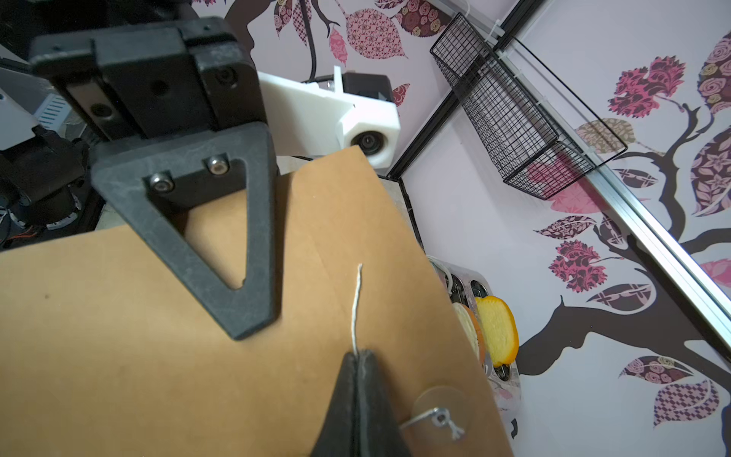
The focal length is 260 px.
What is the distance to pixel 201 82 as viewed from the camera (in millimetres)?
95

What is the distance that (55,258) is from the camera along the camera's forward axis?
0.327 feet

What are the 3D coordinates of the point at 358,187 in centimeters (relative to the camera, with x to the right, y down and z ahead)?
(0.1, -1.4, 12.0)

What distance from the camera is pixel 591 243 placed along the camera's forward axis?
17.59 inches

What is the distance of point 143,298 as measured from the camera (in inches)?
3.69

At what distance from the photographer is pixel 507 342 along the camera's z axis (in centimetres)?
40.9

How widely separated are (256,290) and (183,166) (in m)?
0.05

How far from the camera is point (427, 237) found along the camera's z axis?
31.27 inches

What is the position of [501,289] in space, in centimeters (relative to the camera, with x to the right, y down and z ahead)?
(32.8, 14.5, 57.6)

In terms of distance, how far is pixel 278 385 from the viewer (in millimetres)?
86

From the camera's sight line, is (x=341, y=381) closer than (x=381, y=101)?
Yes

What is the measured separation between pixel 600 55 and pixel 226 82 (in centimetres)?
64.8

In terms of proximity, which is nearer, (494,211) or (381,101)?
(381,101)

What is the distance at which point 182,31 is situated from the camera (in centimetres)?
9.2

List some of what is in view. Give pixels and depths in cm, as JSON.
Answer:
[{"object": "round fastener disc", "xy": [438, 400], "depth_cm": 8.9}]

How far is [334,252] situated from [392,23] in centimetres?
63.3

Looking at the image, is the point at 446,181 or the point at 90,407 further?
the point at 446,181

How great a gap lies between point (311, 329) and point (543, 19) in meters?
0.76
